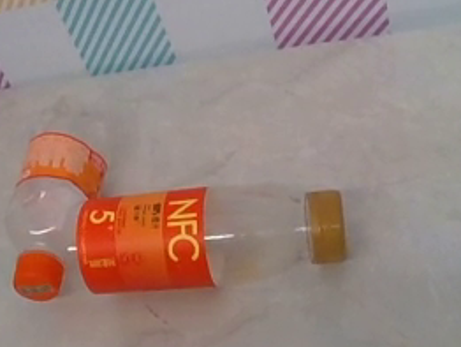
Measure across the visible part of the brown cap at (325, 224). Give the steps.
Real size ≈ 3.9 cm
Opposite edges: (323, 190), (329, 260)
Size in the image = √((329 − 323)² + (260 − 190)²) = 70 px
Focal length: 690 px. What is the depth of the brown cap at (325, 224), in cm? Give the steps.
Distance = focal length × real size / size in the image = 690 × 3.9 / 70 = 38.4 cm
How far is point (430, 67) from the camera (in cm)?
47.4
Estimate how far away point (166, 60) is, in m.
0.602
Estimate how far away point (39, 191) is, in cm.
45.1
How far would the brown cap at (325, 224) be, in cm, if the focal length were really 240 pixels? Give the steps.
Distance = focal length × real size / size in the image = 240 × 3.9 / 70 = 13.4 cm
